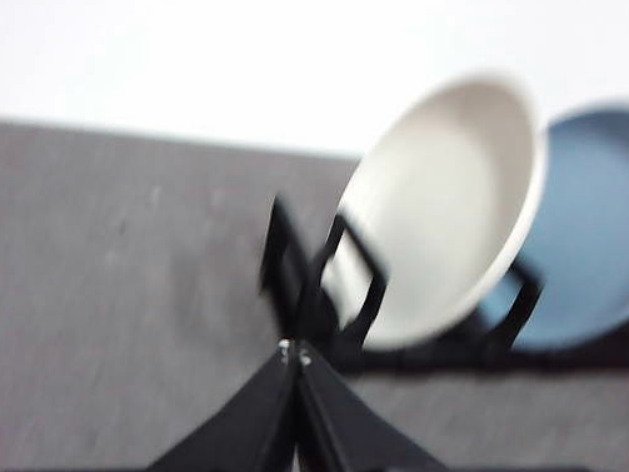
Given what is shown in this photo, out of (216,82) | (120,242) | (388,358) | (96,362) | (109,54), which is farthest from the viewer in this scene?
(216,82)

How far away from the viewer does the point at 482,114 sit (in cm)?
41.3

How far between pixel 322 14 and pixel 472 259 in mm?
482

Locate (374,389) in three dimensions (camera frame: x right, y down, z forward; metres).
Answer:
(0.041, 0.105, 0.389)

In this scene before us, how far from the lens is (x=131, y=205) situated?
1.885 ft

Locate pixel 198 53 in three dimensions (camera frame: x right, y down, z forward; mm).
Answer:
(-148, -232, 724)

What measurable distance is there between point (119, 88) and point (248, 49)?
17.1 centimetres

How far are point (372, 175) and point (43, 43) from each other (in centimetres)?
45.3

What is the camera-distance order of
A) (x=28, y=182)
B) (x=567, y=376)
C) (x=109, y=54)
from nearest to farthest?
(x=567, y=376)
(x=28, y=182)
(x=109, y=54)

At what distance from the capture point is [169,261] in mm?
488

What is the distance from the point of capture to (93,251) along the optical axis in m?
0.479

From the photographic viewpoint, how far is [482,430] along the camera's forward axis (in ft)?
1.222

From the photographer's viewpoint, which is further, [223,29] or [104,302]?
[223,29]

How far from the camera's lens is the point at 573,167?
0.482m

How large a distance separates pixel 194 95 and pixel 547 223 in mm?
472

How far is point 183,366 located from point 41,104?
48.7cm

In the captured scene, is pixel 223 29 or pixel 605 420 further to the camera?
pixel 223 29

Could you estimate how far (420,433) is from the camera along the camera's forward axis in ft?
1.173

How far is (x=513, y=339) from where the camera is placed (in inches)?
16.44

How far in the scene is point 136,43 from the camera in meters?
0.700

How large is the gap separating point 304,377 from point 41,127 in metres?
0.714

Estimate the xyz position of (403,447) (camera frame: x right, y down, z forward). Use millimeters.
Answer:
(13, 31, 84)
